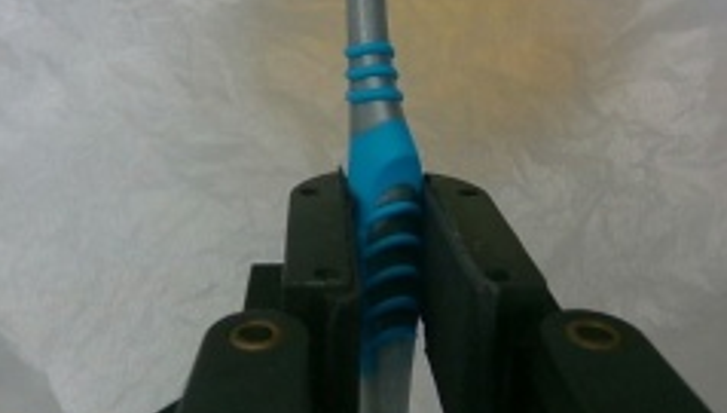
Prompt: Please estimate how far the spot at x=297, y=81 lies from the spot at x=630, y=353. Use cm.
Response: Around 15.2 cm

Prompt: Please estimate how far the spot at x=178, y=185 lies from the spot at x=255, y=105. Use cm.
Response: Around 3.3 cm

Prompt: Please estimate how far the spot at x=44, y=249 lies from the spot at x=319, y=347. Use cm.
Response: Around 13.5 cm

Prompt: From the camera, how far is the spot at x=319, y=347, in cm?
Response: Around 7.4 cm

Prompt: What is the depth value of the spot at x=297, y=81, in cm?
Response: Around 20.2 cm

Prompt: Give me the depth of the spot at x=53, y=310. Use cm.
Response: Around 17.4 cm

